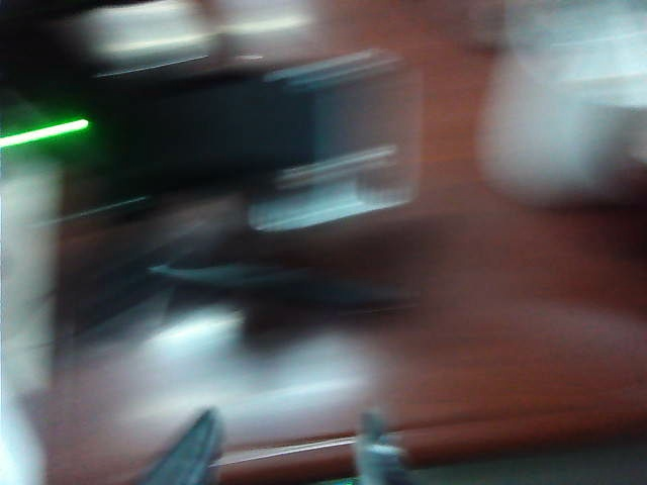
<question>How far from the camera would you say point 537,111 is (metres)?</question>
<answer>0.297 metres.</answer>
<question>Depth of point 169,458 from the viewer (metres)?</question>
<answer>0.085 metres.</answer>
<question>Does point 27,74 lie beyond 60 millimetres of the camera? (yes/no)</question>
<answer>Yes.</answer>
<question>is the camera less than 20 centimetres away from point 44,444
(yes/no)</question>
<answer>No.</answer>
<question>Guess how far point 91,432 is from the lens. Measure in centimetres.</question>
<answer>24.5 centimetres.</answer>
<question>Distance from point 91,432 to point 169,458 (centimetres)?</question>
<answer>19.7 centimetres.</answer>
